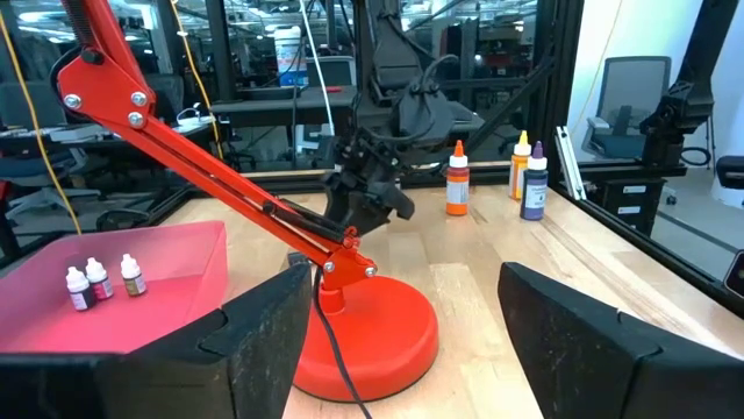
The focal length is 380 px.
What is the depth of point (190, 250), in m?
0.47
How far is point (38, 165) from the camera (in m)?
2.13
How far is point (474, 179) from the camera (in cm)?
78.9
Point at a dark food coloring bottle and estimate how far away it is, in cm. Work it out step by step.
Pixel: (78, 285)
Edge pixels: (70, 266), (87, 309)
Apparent span = sqrt((87 - 70)**2 + (309 - 266)**2) = 46 px
Actual span ~ 4.9 cm
Distance = focal length * actual span / apparent span = 380 * 4.9 / 46 = 40.5 cm
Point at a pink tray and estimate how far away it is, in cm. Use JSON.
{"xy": [179, 251], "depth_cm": 46.3}
